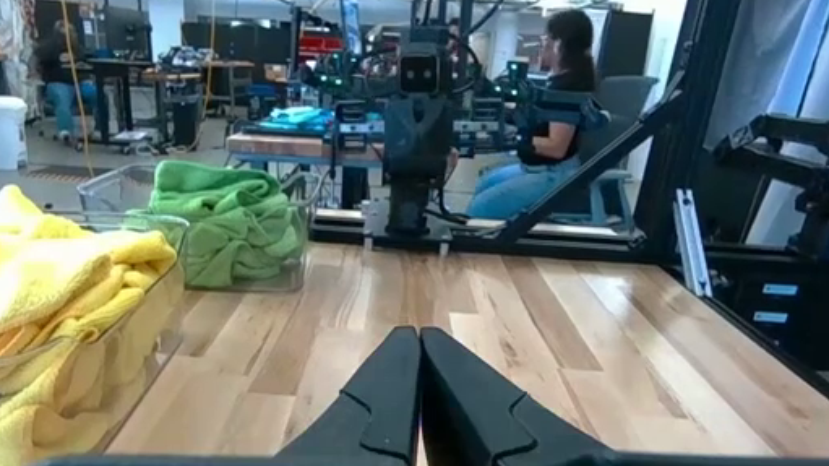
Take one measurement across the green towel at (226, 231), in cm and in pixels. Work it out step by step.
Physical size ≈ 13.4 cm
Edges: (226, 169), (226, 286)
Size in pixels = 286 − 169 = 117 px
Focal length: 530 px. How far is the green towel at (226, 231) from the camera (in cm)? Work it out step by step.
Distance from the camera = focal length × physical size / size in pixels = 530 × 13.4 / 117 = 60.7 cm
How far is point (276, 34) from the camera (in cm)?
474.4
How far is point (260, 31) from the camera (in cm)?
474.7
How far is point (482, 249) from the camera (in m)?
0.764
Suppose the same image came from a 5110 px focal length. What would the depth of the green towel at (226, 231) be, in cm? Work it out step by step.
Distance from the camera = focal length × physical size / size in pixels = 5110 × 13.4 / 117 = 585.2 cm
